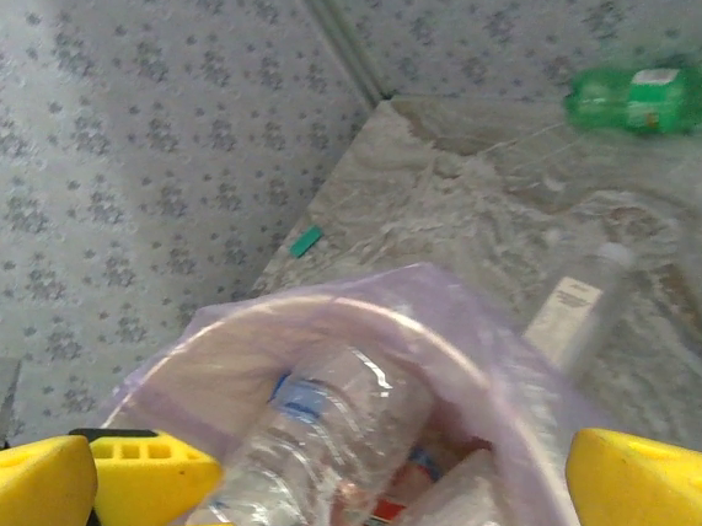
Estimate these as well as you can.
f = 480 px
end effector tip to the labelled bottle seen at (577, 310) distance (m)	0.363
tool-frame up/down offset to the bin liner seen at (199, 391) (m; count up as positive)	-0.104
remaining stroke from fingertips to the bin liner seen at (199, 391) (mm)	149
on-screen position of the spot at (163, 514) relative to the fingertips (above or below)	below
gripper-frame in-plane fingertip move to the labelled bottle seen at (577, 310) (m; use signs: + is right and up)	0.206, -0.122
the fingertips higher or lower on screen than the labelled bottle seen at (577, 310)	lower
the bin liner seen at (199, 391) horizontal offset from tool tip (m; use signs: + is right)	-0.072
